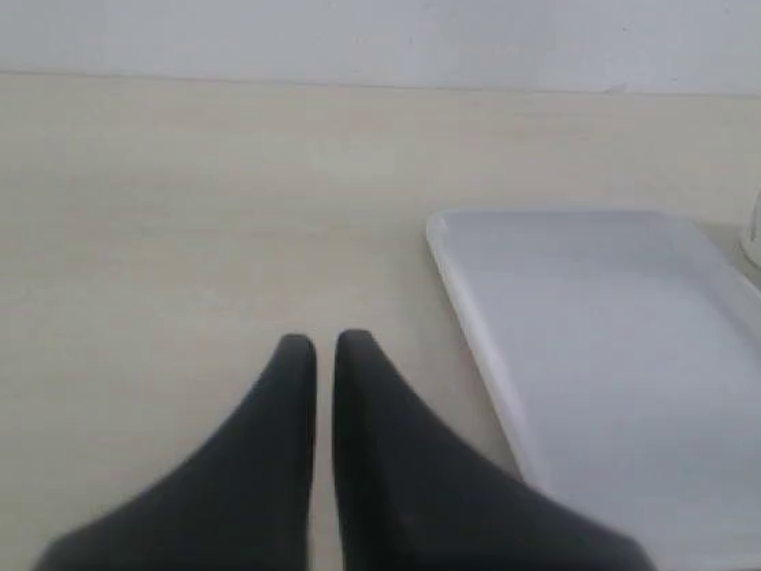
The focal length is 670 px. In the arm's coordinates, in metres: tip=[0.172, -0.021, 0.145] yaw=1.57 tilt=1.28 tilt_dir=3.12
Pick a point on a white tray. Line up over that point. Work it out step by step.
White tray: pixel (615, 331)
Where the gripper would land: below the image
Gap right in the image: about 0.181 m
Gap up in the image: about 0.204 m
Image right, in the arm's axes = (cos(yaw), sin(yaw)) = (cos(1.57), sin(1.57)) = (0.001, 1.000)
Image up, in the arm's axes = (-sin(yaw), cos(yaw)) = (-1.000, 0.001)
Move = gap right * image right + gap up * image up = 0.181 * (0.001, 1.000) + 0.204 * (-1.000, 0.001) = (-0.204, 0.181) m
Target = tip + move = (0.172, -0.021) + (-0.204, 0.181) = (-0.032, 0.160) m
Distance to move = sqrt((-0.204)^2 + 0.181^2) = 0.273 m
Lined up before the move (within 0.02 m)? 0.273 >= 0.02, so no
